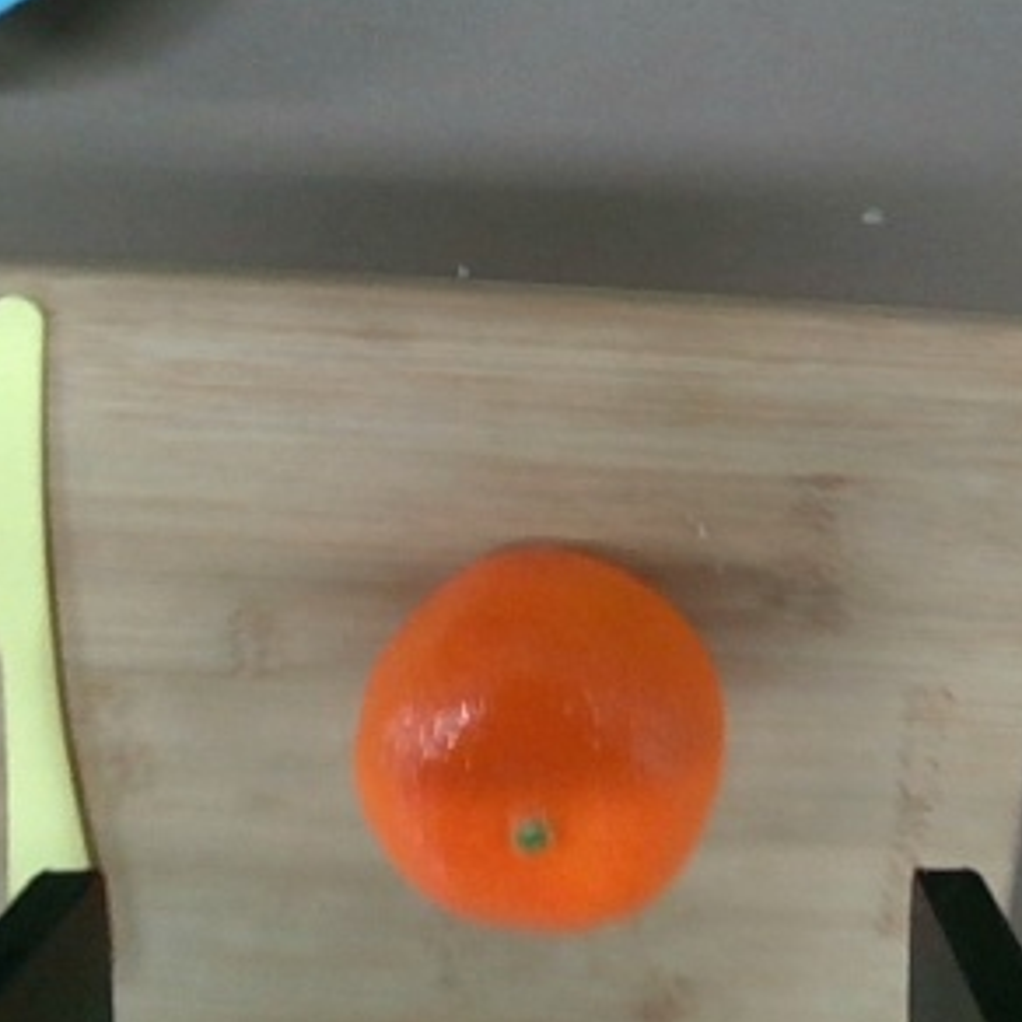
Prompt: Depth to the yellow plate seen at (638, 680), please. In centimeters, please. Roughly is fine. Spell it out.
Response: not visible

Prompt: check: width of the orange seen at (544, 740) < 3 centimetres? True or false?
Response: false

